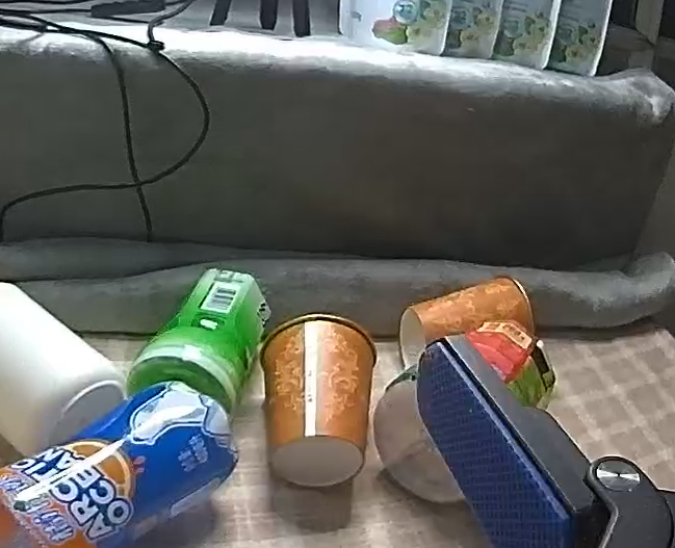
Query: Point to an orange patterned cup, then give the depth in cm.
Result: <315, 396>, 34.3 cm
Query: distance camera point <192, 236>
Result: 46.2 cm from the camera.
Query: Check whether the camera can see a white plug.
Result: no
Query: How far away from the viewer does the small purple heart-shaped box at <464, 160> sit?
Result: I don't see a small purple heart-shaped box.
